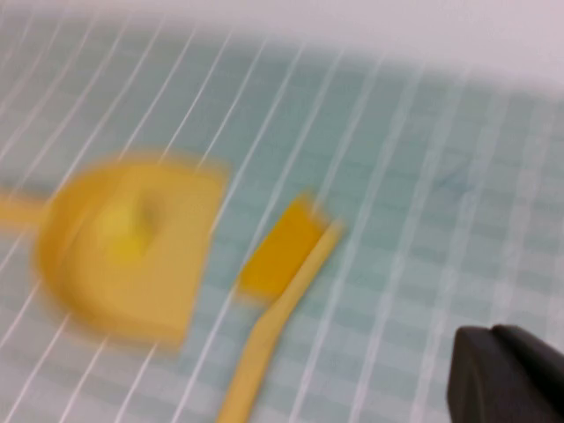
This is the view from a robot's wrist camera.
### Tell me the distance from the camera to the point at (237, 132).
23.7 inches

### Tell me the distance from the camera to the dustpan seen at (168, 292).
20.2 inches

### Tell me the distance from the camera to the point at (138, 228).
21.7 inches

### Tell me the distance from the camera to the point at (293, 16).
24.8 inches

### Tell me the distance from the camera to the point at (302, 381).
18.0 inches

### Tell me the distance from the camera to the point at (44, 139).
24.7 inches

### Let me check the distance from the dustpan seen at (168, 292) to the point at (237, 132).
7.9 inches

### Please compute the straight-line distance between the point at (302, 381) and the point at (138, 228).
9.1 inches

